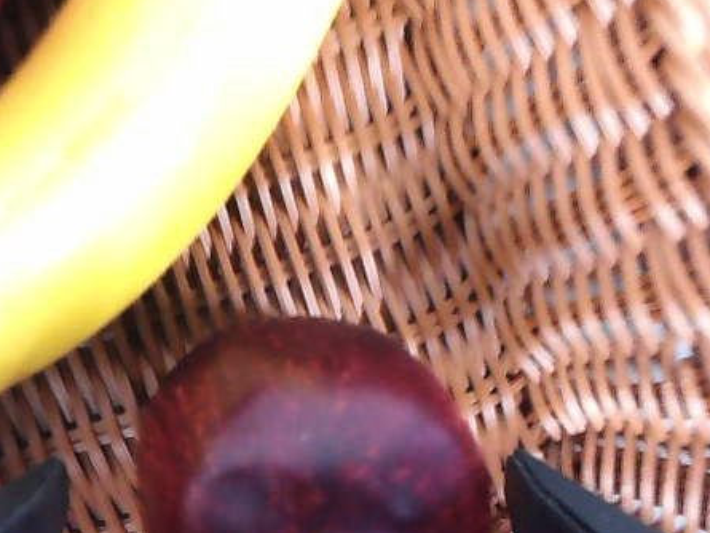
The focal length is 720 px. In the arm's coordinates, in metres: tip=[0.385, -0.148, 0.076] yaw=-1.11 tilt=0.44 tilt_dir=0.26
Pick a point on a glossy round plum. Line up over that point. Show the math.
Glossy round plum: pixel (313, 497)
Going straight down, the gripper lands at: (295, 474)
Error right in the picture ≈ 0.000 m
Error up in the picture ≈ 0.001 m
Picture right, in the arm's axes = (cos(yaw), sin(yaw)) = (cos(-1.11), sin(-1.11)) = (0.445, -0.896)
Picture up, in the arm's axes = (-sin(yaw), cos(yaw)) = (0.896, 0.445)
Move = error right · picture right + error up · picture up = 0.000 · (0.445, -0.896) + 0.001 · (0.896, 0.445) = (0.001, 0.000) m
Target = tip + move = (0.385, -0.148) + (0.001, 0.000) = (0.386, -0.148) m
Length of the move = √(0.001² + 0.000²) = 0.001 m
Lined up already (within 0.02 m)? 0.001 < 0.02, so yes
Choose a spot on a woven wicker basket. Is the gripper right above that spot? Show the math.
Woven wicker basket: pixel (597, 236)
Going straight down, the gripper lands at: (295, 474)
Error right in the picture ≈ 0.061 m
Error up in the picture ≈ 0.044 m
Picture right, in the arm's axes = (cos(yaw), sin(yaw)) = (cos(-1.11), sin(-1.11)) = (0.445, -0.896)
Picture up, in the arm's axes = (-sin(yaw), cos(yaw)) = (0.896, 0.445)
Move = error right · picture right + error up · picture up = 0.061 · (0.445, -0.896) + 0.044 · (0.896, 0.445) = (0.067, -0.035) m
Target = tip + move = (0.385, -0.148) + (0.067, -0.035) = (0.452, -0.183) m
Length of the move = √(0.067² + (-0.035)²) = 0.076 m
Lined up (within 0.02 m)? 0.076 ≥ 0.02, so no
